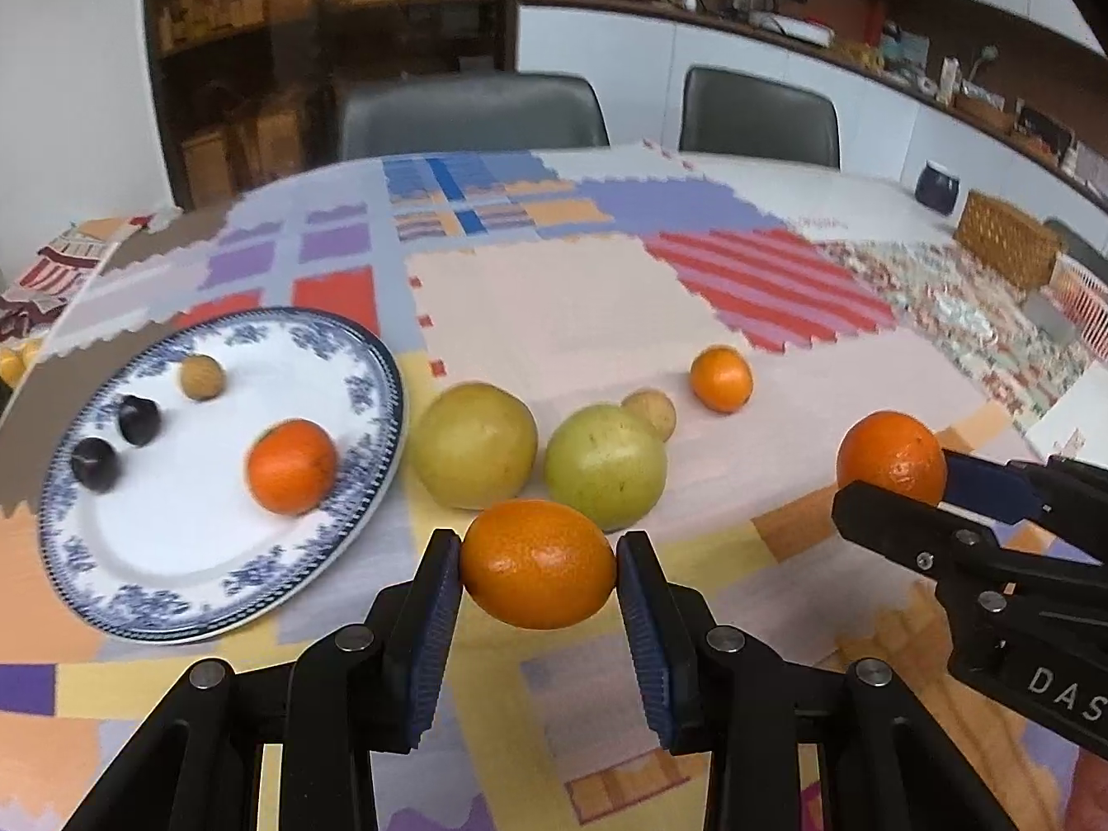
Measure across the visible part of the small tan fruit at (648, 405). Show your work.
True size ~ 2.5 cm
Endpoints: (633, 392), (675, 427)
Apparent size = sqrt((675 - 633)**2 + (427 - 392)**2) = 55 px
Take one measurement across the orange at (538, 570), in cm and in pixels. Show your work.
True size ~ 3.1 cm
Endpoints: (538, 499), (538, 629)
Apparent size = 629 - 499 = 130 px
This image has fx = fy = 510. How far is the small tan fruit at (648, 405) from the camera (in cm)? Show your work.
Distance = focal length * true size / apparent size = 510 * 2.5 / 55 = 23.2 cm
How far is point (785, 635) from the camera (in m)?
0.167
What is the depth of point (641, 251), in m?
0.388
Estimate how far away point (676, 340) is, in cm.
30.0
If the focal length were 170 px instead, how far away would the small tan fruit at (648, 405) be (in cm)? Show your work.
Distance = focal length * true size / apparent size = 170 * 2.5 / 55 = 7.7 cm
